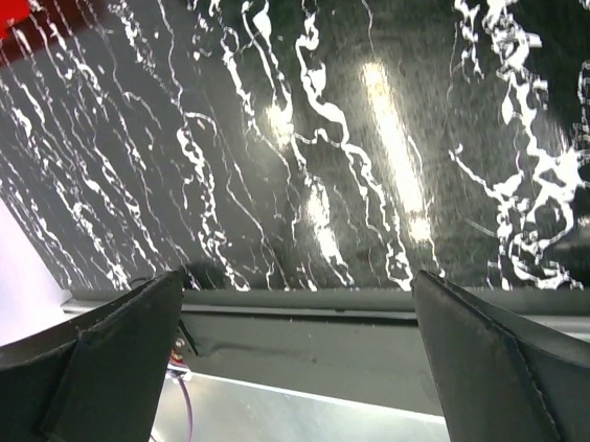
Give the depth of the surface at (450, 139) relative to the camera. Tell me briefly.
Answer: Roughly 28.9 cm from the viewpoint.
The surface at (199, 219) is it farther from camera than the surface at (363, 194)?
Answer: yes
Estimate the distance that separates the surface at (94, 43) and the surface at (363, 194). Tell me briefly.
Answer: Best guess: 32.4 cm.
From the camera, how far is the surface at (94, 43)? Tell me briefly.
Answer: I'd say 43.0 cm.
the depth at the surface at (535, 208)? Tell me briefly.
Answer: About 28.1 cm from the camera.
What distance separates the surface at (538, 251) from the camera? Tell me briefly.
Answer: 29.4 cm.
How far is the surface at (450, 139) away from the surface at (535, 208)? Tell me briefly.
Answer: The distance is about 7.6 cm.
